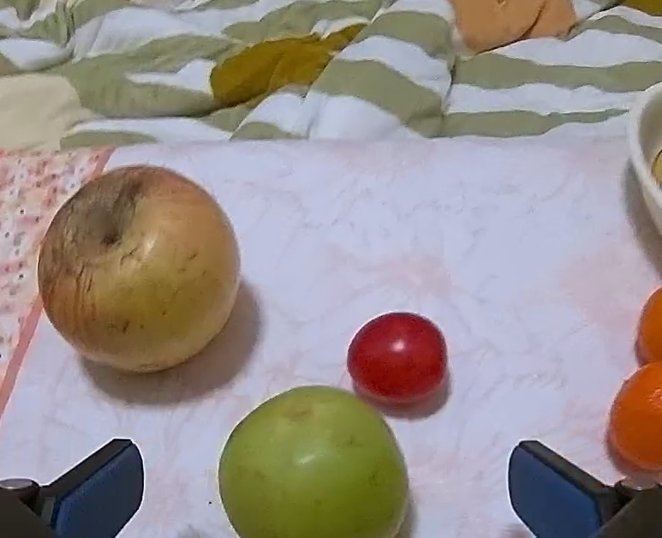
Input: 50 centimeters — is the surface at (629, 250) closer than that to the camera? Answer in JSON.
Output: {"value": true}
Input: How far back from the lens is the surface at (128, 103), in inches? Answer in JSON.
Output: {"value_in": 27.2}
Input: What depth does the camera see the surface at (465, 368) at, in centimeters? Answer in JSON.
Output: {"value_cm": 22.5}
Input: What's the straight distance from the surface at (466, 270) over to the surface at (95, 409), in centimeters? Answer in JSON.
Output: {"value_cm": 15.4}
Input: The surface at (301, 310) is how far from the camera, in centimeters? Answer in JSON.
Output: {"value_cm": 24.6}
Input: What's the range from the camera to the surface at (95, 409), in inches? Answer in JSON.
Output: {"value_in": 8.5}
